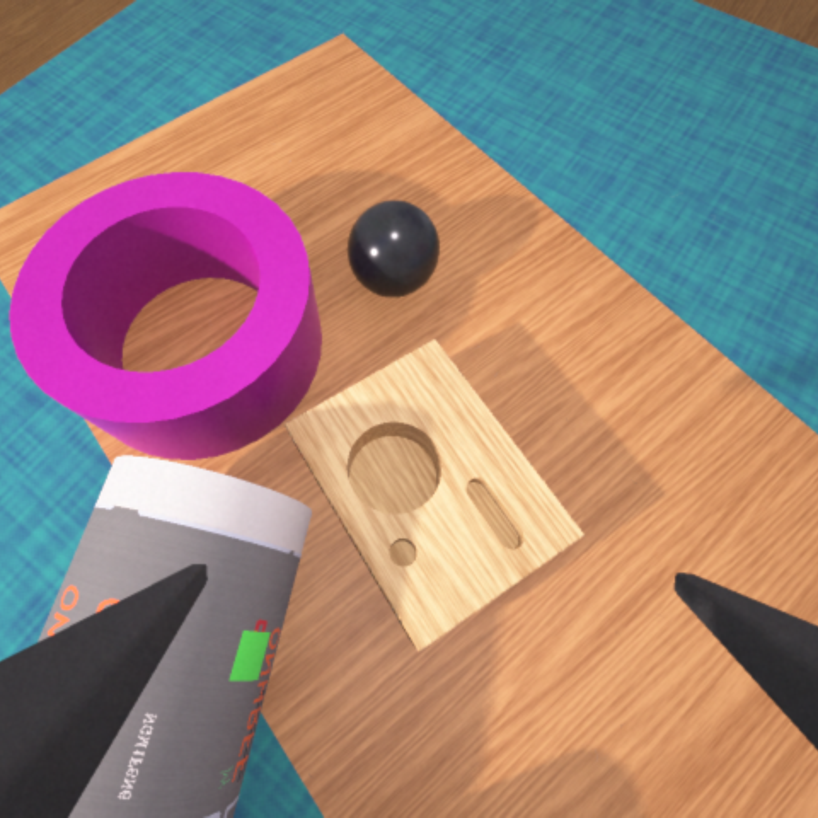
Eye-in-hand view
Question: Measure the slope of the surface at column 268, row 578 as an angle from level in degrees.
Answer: 61°

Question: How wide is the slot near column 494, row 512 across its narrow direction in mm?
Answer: 9 millimetres

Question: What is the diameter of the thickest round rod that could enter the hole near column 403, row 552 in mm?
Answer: 10 millimetres

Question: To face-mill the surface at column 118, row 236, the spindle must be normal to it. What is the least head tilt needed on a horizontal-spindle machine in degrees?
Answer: 0°

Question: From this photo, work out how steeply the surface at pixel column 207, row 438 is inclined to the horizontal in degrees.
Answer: 90°

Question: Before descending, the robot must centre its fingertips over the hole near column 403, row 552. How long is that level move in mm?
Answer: 12 millimetres

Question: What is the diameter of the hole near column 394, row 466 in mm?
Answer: 35 millimetres

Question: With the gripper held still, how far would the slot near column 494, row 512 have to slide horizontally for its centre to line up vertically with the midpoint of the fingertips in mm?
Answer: 40 millimetres

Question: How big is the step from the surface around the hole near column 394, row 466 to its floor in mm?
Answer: 18 millimetres

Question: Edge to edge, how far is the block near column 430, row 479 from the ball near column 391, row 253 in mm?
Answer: 31 millimetres

